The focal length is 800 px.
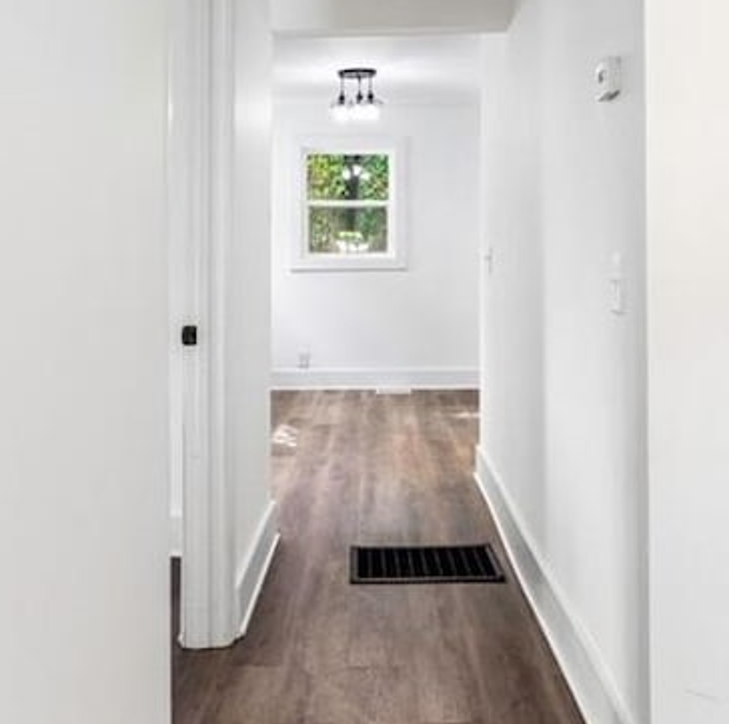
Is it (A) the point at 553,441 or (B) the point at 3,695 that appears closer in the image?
(B) the point at 3,695

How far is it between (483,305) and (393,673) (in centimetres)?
222

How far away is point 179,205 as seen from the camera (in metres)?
2.62

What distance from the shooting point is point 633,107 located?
1.60 meters

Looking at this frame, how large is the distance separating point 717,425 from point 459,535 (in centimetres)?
198

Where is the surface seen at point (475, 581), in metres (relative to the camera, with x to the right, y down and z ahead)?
(0.41, 0.79, 2.96)

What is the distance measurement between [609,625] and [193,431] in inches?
49.6

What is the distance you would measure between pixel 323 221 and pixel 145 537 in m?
5.61

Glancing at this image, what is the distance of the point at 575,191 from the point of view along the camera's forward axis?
212cm

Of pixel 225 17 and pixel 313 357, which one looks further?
pixel 313 357

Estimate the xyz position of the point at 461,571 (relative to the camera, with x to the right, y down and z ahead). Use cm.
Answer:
(37, 77, 304)

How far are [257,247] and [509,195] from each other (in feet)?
3.48

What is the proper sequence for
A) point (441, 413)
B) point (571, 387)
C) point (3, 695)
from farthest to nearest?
1. point (441, 413)
2. point (571, 387)
3. point (3, 695)

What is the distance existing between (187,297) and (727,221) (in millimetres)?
1540

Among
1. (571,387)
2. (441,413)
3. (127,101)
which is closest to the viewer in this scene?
(127,101)

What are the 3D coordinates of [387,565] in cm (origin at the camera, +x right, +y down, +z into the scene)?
(9, 77, 312)

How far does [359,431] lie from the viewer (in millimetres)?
5442

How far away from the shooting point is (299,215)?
683 cm

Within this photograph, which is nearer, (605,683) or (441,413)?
(605,683)

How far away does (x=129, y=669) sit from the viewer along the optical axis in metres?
1.42

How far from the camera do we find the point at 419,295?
6.92 meters

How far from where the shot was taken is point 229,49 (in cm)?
232

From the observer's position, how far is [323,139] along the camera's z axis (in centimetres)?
671
